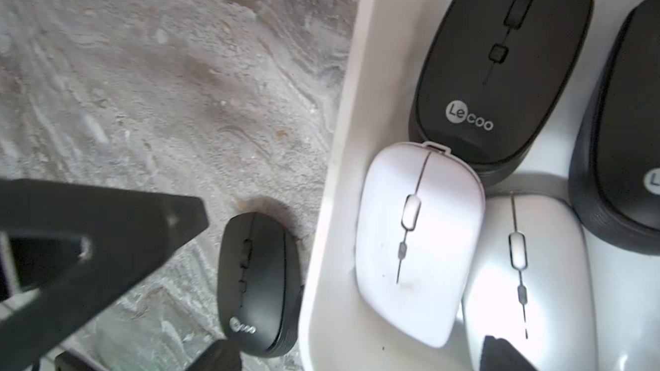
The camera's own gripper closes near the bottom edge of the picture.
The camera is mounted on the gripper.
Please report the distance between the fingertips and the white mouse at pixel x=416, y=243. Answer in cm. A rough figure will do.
6 centimetres.

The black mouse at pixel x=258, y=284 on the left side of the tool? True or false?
True.

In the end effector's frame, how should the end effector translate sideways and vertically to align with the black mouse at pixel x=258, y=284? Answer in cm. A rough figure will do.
7 centimetres to the left, then 7 centimetres down.

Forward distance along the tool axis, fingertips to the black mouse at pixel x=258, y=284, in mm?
98 millimetres.

